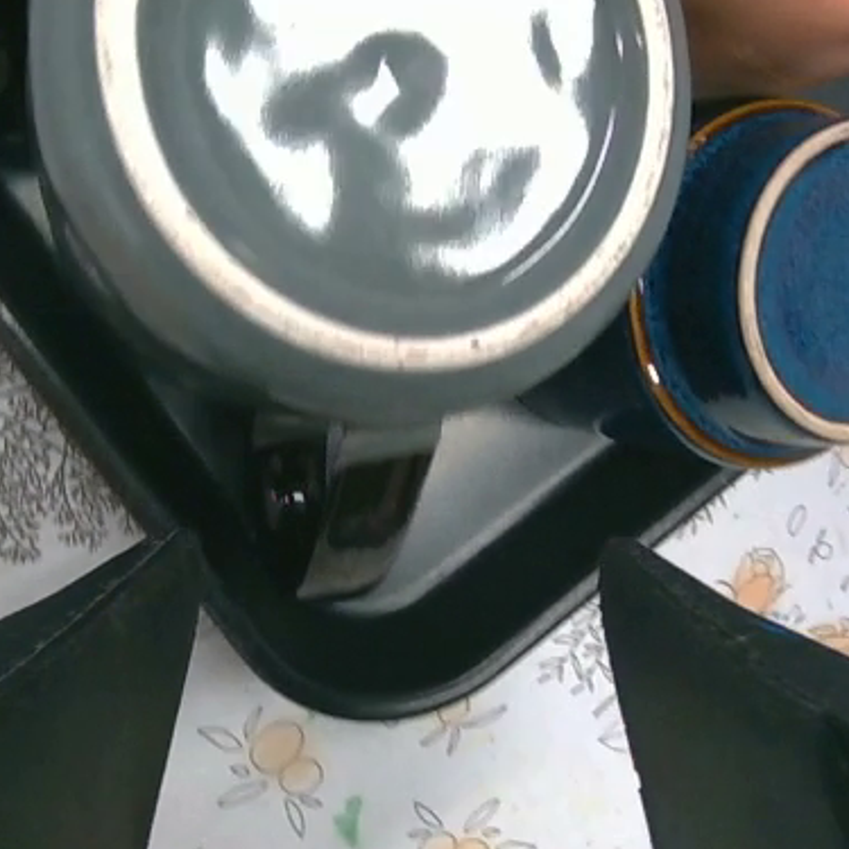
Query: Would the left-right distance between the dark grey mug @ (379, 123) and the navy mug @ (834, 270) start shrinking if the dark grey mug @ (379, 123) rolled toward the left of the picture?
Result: No
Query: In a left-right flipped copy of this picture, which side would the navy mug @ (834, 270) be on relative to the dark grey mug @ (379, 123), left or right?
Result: Left
